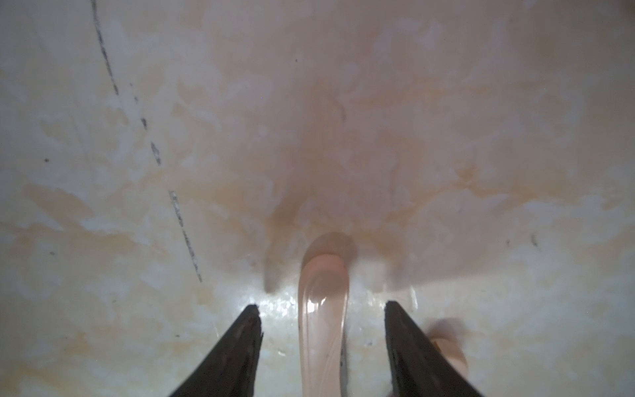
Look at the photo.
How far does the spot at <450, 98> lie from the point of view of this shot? 3.4 inches
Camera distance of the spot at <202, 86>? 3.5 inches
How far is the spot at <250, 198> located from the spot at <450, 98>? 3.5 inches
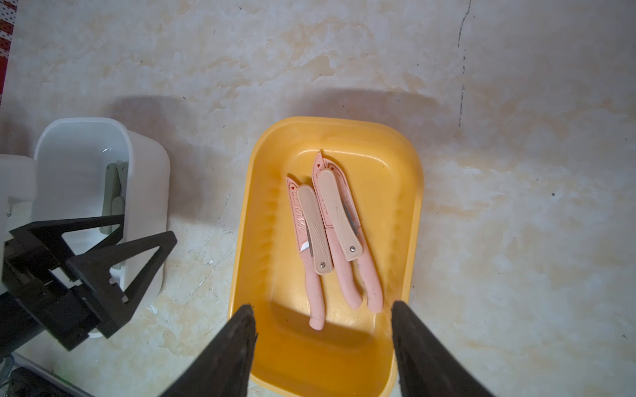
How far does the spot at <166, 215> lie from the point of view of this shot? 12.5 inches
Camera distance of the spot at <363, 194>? 10.4 inches
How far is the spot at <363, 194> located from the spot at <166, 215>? 10.9 inches
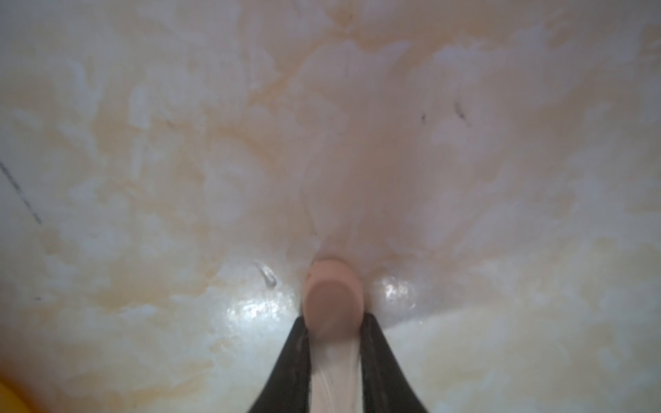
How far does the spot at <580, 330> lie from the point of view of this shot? 3.8 inches
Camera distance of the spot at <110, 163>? 3.2 inches
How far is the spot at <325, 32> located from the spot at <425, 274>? 3.4 inches
